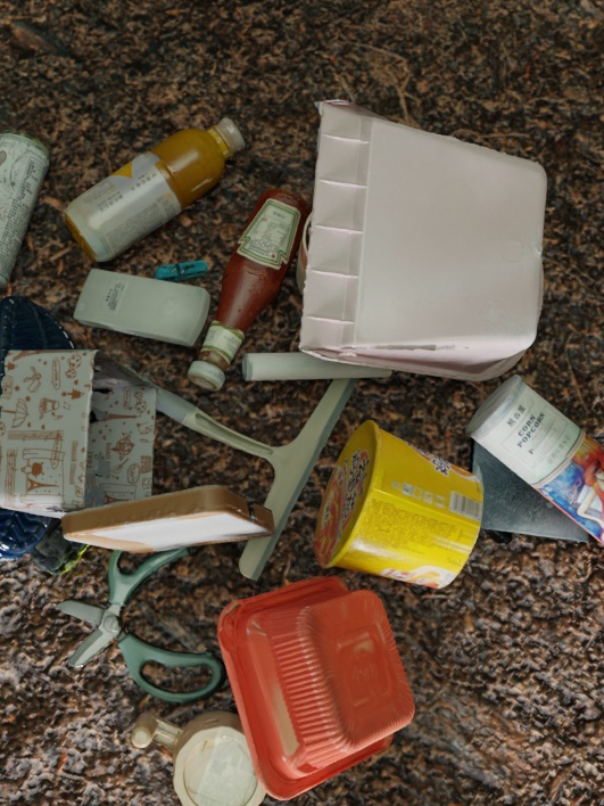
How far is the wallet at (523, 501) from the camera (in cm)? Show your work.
Opposite edges: (472, 445), (588, 540)
Real span ≈ 14.1 cm
Apparent span = √((588 - 472)² + (540 - 445)²) = 150 px
Focal length ≈ 1040 px
Distance from the camera = focal length · real span / apparent span = 1040 · 14.1 / 150 = 97.8 cm
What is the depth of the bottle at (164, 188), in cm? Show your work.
Opposite edges: (74, 238), (238, 127)
Real span ≈ 19.3 cm
Apparent span = √((238 - 74)² + (238 - 127)²) = 198 px
Distance from the camera = focal length · real span / apparent span = 1040 · 19.3 / 198 = 101.4 cm
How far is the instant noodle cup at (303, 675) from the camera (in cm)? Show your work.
Opposite edges: (289, 584), (346, 769)
Real span ≈ 16.3 cm
Apparent span = √((346 - 289)² + (769 - 584)²) = 194 px
Distance from the camera = focal length · real span / apparent span = 1040 · 16.3 / 194 = 87.4 cm
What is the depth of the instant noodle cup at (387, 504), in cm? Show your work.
Opposite edges: (327, 485), (473, 548)
Real span ≈ 14.2 cm
Apparent span = √((473 - 327)² + (548 - 485)²) = 159 px
Distance from the camera = focal length · real span / apparent span = 1040 · 14.2 / 159 = 92.9 cm
